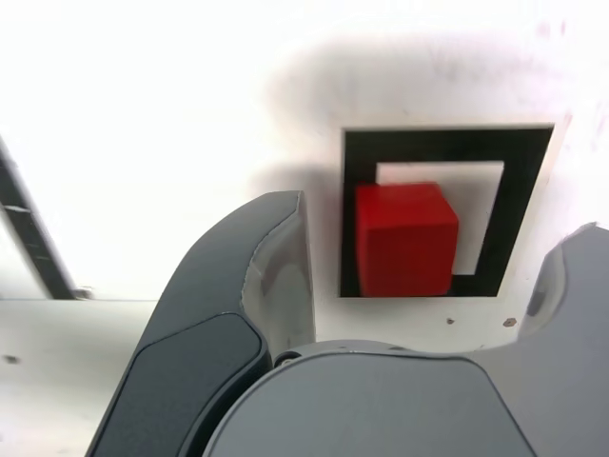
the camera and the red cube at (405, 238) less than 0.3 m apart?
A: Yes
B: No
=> A
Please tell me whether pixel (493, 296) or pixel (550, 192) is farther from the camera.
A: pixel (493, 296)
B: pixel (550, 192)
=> A
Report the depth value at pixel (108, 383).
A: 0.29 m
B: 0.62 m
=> A
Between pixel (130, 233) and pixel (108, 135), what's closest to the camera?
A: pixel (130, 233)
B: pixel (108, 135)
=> B
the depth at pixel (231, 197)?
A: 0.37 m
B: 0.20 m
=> B
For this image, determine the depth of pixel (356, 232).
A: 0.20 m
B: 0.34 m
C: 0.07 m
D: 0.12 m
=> A
